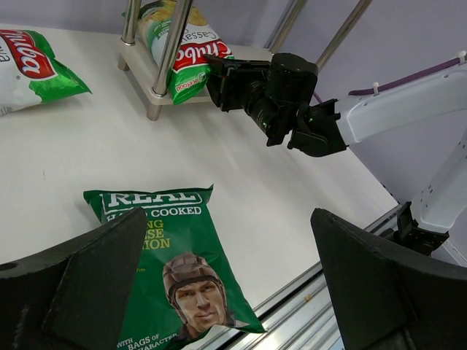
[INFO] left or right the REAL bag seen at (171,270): left
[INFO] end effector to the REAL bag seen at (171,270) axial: 6 centimeters
